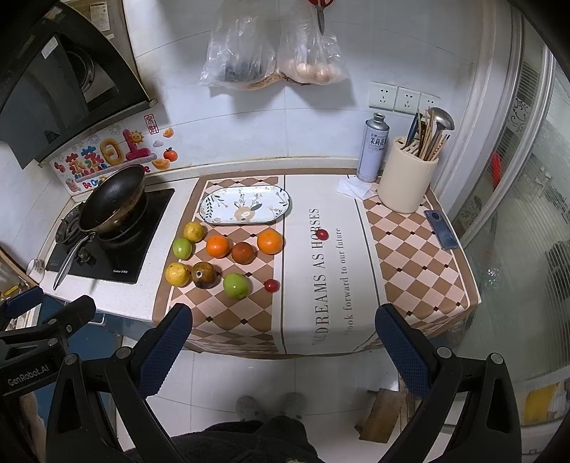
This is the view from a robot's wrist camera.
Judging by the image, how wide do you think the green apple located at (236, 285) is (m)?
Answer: roughly 0.067 m
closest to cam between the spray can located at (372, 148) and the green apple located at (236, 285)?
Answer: Looks like the green apple.
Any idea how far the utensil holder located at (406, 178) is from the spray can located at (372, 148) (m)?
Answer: That's roughly 0.157 m.
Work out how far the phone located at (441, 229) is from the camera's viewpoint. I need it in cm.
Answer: 57.7 cm.
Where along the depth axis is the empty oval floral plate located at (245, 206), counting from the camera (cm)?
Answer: Close to 67.3 cm.
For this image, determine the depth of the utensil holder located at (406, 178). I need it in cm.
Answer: It's roughly 53.5 cm from the lens.
